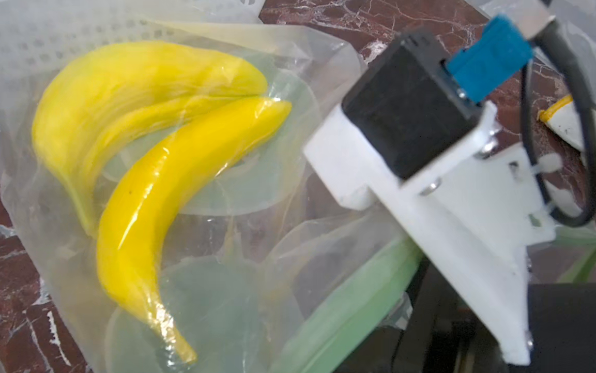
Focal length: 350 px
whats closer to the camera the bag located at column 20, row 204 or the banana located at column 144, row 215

The banana.

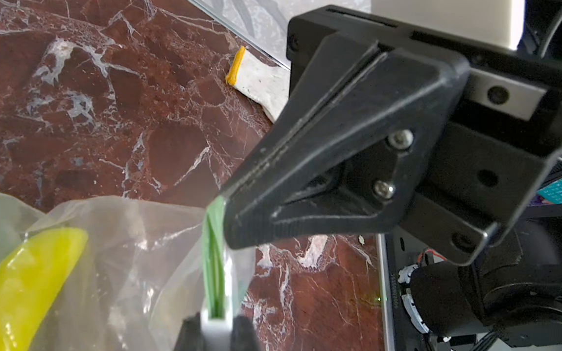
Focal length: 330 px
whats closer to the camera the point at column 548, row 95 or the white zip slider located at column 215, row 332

The white zip slider located at column 215, row 332.

